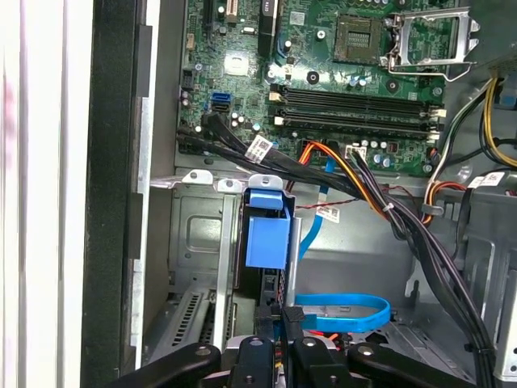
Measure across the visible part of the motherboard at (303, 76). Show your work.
Actual size ≈ 24.4 cm
Endpoints: (183, 65), (444, 89)
Apparent size = √((444 − 183)² + (89 − 65)²) = 262 px
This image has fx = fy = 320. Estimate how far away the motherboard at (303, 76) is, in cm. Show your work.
Depth = focal length × actual size ÷ apparent size = 320 × 24.4 ÷ 262 = 29.8 cm
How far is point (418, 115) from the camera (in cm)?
29.5
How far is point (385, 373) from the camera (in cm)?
9.8
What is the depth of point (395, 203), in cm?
25.7
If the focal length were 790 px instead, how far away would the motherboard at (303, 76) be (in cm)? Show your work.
Depth = focal length × actual size ÷ apparent size = 790 × 24.4 ÷ 262 = 73.6 cm
